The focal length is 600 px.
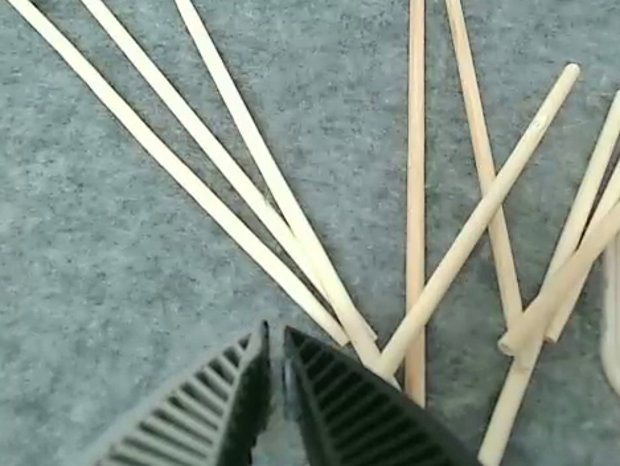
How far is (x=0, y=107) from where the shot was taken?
210 millimetres

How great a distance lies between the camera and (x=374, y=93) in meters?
0.218

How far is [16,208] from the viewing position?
0.195 m

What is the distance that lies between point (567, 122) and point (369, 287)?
0.326 feet

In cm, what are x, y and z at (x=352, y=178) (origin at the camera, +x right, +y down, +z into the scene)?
(1.4, -1.9, 20.3)

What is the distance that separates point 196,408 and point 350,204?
111 mm

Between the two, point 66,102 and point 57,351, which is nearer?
point 57,351

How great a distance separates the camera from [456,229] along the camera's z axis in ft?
0.644

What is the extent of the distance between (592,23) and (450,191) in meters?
0.101

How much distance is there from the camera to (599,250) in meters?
0.190

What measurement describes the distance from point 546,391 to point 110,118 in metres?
0.167

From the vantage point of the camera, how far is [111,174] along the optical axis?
0.201 m

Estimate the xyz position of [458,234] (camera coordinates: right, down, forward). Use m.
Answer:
(0.049, 0.001, 0.196)

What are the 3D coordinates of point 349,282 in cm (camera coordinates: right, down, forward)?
(1.3, 1.6, 18.8)

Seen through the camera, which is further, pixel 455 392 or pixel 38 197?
pixel 38 197

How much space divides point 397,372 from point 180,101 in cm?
11.8

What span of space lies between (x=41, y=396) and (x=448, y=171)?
0.474 ft

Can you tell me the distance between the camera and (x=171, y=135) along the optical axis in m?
0.208

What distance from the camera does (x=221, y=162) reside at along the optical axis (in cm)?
20.2

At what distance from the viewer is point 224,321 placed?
18.1cm
